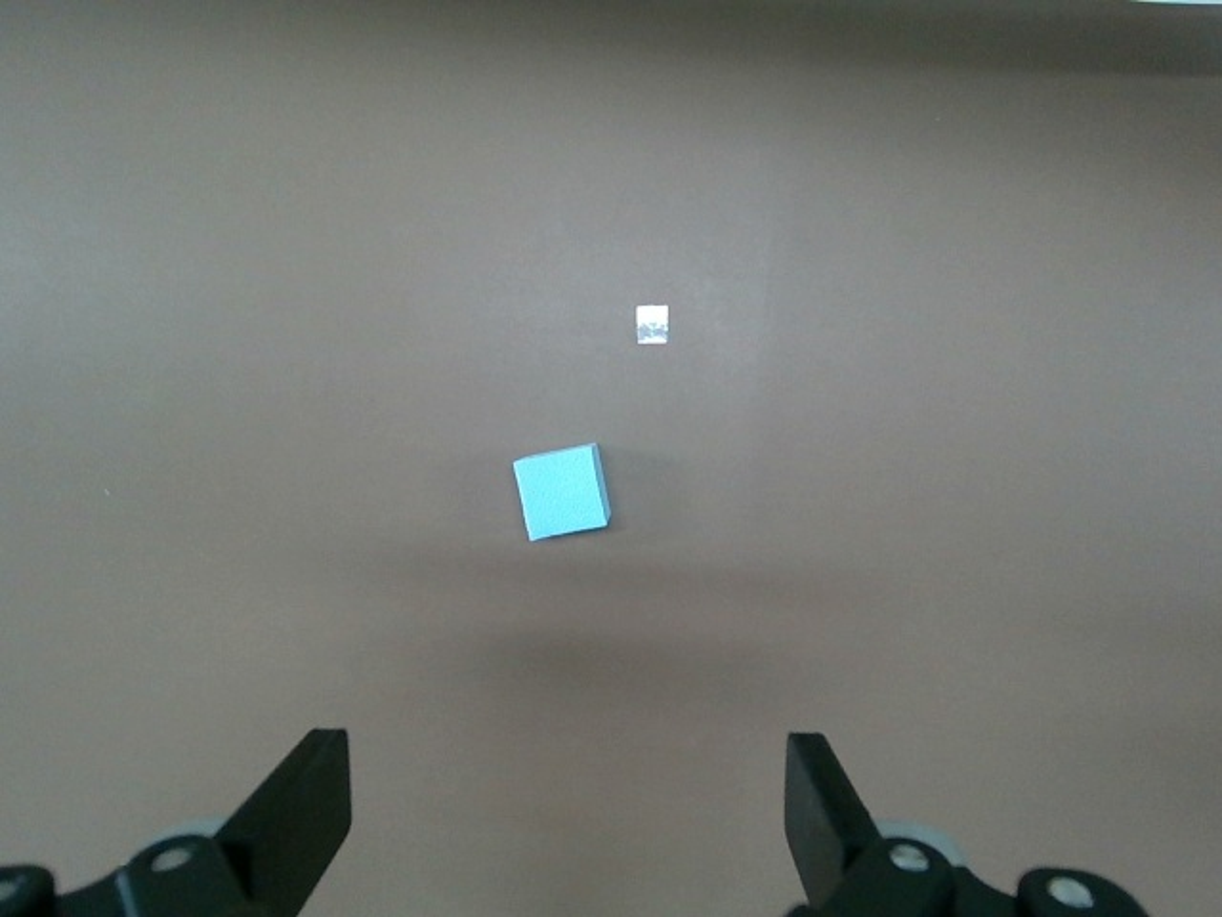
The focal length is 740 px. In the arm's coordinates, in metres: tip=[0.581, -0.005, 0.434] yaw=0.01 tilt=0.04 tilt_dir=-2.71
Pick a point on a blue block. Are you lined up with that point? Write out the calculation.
Blue block: at (562, 488)
Spot straight below the gripper: (626, 486)
Offset right in the picture ≈ -0.045 m
Offset up in the picture ≈ 0.006 m
Picture right, in the arm's axes = (cos(yaw), sin(yaw)) = (cos(0.01), sin(0.01)) = (1.000, 0.010)
Picture up, in the arm's axes = (-sin(yaw), cos(yaw)) = (-0.010, 1.000)
Move = offset right * picture right + offset up * picture up = -0.045 * (1.000, 0.010) + 0.006 * (-0.010, 1.000) = (-0.045, 0.006) m
Target = tip + move = (0.581, -0.005) + (-0.045, 0.006) = (0.536, 0.001) m
Length of the move = sqrt((-0.045)^2 + 0.006^2) = 0.045 m
Lined up (within 0.02 m)? 0.045 >= 0.02, so no
